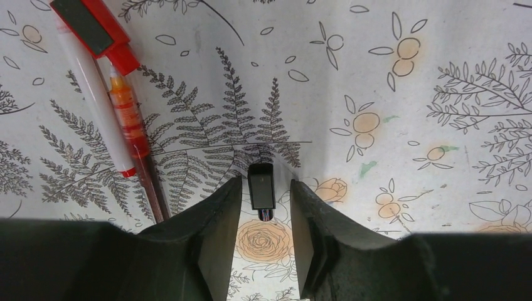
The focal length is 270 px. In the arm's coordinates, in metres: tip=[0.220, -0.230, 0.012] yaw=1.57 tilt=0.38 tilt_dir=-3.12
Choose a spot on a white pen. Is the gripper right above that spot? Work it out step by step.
White pen: pixel (78, 56)
Going straight down, the gripper lands at: (263, 187)
Error right in the picture ~ -0.078 m
Error up in the picture ~ 0.070 m
Picture right, in the arm's axes = (cos(yaw), sin(yaw)) = (cos(1.57), sin(1.57)) = (0.001, 1.000)
Picture up, in the arm's axes = (-sin(yaw), cos(yaw)) = (-1.000, 0.001)
Move = error right * picture right + error up * picture up = -0.078 * (0.001, 1.000) + 0.070 * (-1.000, 0.001) = (-0.070, -0.078) m
New position = tip + move = (0.220, -0.230) + (-0.070, -0.078) = (0.150, -0.308) m
Length of the move = sqrt((-0.070)**2 + (-0.078)**2) = 0.105 m
Lined up (within 0.02 m)? 0.105 >= 0.02, so no
